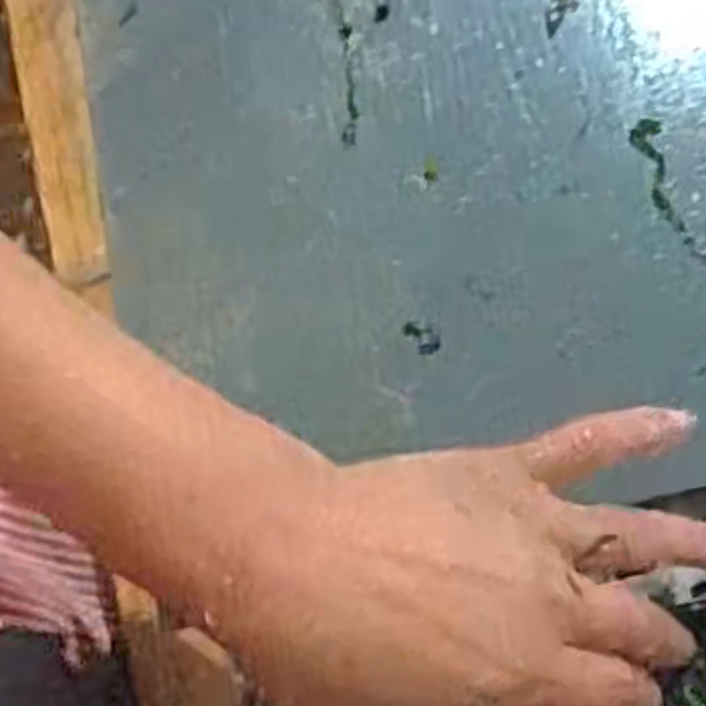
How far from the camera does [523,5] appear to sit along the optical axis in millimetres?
481

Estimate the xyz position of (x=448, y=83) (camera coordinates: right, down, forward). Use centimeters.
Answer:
(3.9, -10.9, 47.8)

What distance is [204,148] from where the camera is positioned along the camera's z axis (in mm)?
486

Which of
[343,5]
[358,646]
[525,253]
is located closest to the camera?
[358,646]

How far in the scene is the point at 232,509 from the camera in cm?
33.2

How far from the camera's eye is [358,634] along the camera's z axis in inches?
12.98

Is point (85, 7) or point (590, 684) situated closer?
point (590, 684)

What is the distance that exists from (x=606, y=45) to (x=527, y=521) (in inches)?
8.54

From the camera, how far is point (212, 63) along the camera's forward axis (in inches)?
19.52

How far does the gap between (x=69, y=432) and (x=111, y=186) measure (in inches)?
7.31

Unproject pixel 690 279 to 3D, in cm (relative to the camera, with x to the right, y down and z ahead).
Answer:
(12.6, -2.7, 43.2)

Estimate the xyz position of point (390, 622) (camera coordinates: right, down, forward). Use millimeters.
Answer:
(11, 73, 331)

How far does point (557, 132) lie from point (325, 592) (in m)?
0.218

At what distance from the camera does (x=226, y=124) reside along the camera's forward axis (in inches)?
19.17

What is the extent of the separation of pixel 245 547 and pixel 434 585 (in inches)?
2.06

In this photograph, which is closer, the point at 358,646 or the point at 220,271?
the point at 358,646

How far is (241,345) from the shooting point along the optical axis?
0.454 m

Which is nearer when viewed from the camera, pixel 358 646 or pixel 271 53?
pixel 358 646

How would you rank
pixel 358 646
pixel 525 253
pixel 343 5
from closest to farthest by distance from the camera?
1. pixel 358 646
2. pixel 525 253
3. pixel 343 5

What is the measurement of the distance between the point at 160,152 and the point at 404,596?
0.232 meters

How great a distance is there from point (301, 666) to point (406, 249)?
0.180m

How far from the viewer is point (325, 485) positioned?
34.7 centimetres

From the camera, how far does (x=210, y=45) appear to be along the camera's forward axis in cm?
49.9
